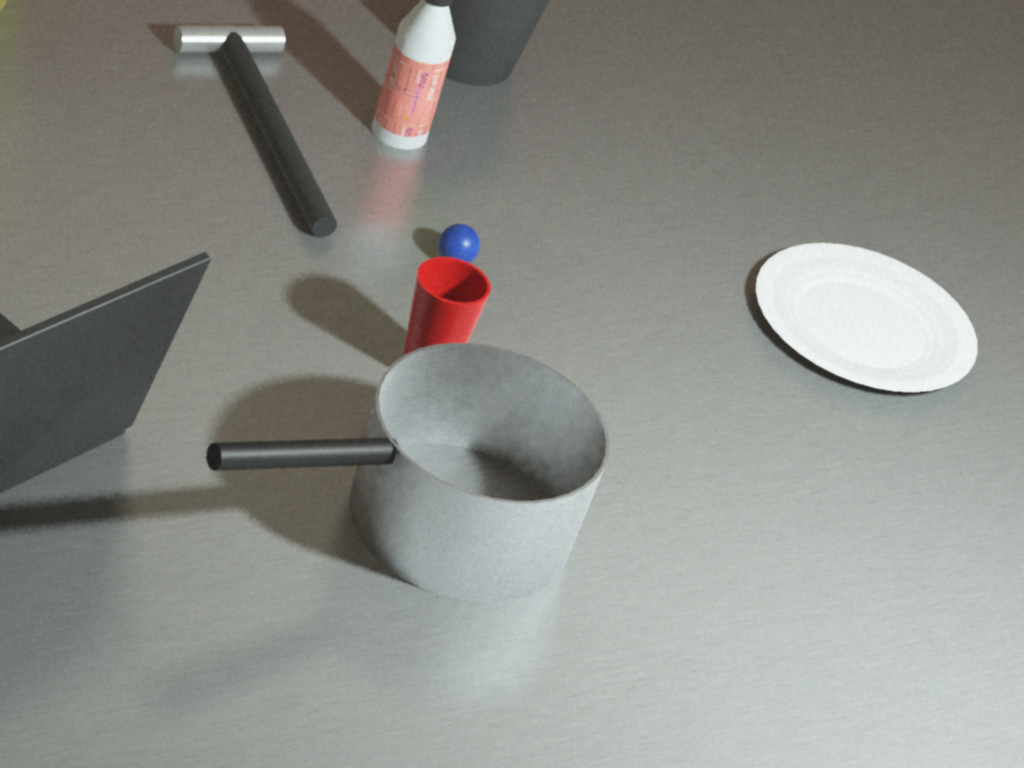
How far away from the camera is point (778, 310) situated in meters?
2.752

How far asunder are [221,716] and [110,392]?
299 millimetres

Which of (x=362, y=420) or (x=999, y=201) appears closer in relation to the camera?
(x=362, y=420)

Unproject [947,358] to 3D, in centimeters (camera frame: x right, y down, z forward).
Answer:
(42.5, -2.5, 276.4)

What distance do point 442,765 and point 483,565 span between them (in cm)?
19.5

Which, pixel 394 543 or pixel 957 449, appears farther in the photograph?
pixel 957 449

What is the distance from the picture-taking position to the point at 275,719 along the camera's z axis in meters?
2.180

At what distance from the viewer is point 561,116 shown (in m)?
2.943

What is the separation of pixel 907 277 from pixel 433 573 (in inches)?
29.54

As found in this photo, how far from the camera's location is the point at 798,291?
2.797 m

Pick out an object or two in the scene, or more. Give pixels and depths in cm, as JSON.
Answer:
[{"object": "ball", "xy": [459, 242], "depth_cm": 266.7}, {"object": "cup", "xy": [445, 303], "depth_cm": 247.2}]

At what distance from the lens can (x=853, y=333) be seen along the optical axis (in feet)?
9.085

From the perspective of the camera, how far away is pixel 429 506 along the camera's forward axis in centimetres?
228.5

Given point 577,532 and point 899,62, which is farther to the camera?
point 899,62

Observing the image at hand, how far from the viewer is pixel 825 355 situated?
271.7cm

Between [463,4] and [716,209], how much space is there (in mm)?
331

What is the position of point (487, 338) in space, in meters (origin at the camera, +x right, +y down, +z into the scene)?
(-0.023, -0.042, 2.619)

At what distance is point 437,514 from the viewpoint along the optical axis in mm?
2286
